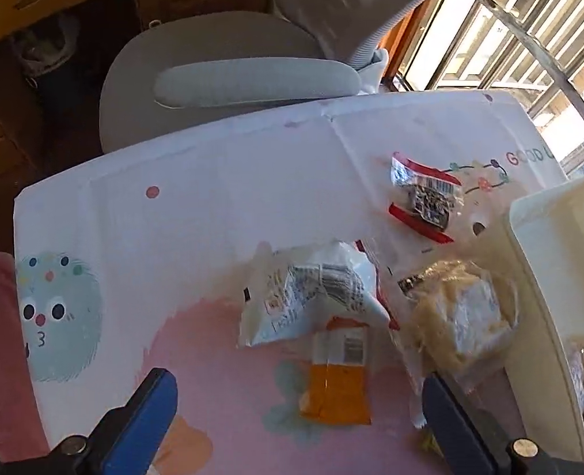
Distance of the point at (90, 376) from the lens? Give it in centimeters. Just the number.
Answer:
23.6
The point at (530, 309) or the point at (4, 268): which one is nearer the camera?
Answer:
point at (530, 309)
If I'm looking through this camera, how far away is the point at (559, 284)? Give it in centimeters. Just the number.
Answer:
31.7
